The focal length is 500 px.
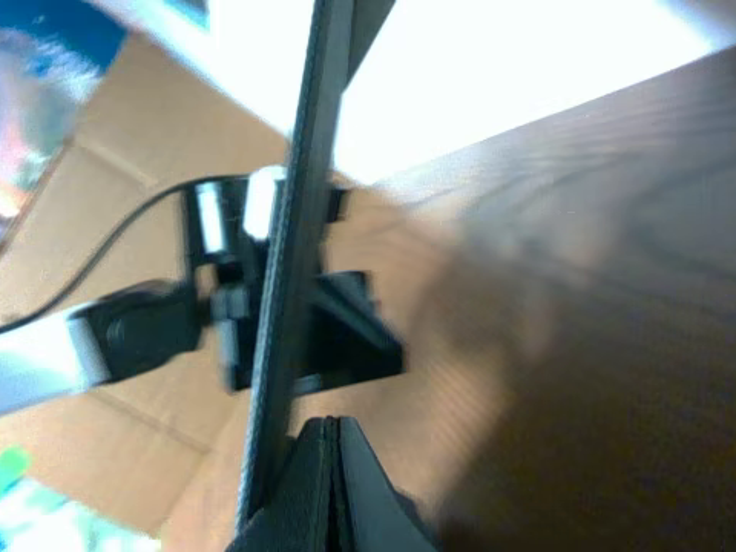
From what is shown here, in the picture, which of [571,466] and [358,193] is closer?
[571,466]

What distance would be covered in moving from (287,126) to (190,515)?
684 mm

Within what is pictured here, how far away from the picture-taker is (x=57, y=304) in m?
0.839

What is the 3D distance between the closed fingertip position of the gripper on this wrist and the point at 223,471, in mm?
751

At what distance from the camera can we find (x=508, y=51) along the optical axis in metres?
0.381

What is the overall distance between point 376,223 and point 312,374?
549 millimetres

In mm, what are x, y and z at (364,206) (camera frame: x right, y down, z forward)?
(-9, -131, 937)

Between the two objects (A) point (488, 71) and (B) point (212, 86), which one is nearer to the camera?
(A) point (488, 71)

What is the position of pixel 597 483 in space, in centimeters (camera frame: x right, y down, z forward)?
(8.8, 8.0, 19.8)

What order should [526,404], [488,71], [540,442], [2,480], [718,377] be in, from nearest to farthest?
[718,377] < [540,442] < [526,404] < [488,71] < [2,480]

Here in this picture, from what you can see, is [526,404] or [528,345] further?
[528,345]

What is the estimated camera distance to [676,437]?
182 mm

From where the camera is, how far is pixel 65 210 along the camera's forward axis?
82.9 cm

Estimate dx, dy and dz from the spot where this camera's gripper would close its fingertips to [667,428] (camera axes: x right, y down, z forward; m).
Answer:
(0.115, 0.020, 0.092)

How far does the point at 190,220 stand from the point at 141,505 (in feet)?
2.677

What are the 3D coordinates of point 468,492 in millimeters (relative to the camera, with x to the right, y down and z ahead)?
(51, 111, 260)

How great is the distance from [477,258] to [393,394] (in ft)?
0.419

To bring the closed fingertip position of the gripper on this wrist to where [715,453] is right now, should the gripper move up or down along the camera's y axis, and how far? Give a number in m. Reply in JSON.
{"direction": "down", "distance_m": 0.022}

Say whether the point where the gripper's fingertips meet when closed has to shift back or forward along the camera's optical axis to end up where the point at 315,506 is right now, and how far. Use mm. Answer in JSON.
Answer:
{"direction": "back", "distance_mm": 34}

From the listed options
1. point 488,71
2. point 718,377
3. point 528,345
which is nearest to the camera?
point 718,377

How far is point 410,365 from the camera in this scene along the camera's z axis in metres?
0.404

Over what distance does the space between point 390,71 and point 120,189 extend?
21.84 inches

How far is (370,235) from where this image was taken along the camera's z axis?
774mm

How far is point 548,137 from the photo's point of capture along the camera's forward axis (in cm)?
40.8

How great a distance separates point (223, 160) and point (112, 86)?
0.223m

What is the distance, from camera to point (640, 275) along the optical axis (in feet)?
0.792

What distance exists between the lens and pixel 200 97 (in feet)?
2.823
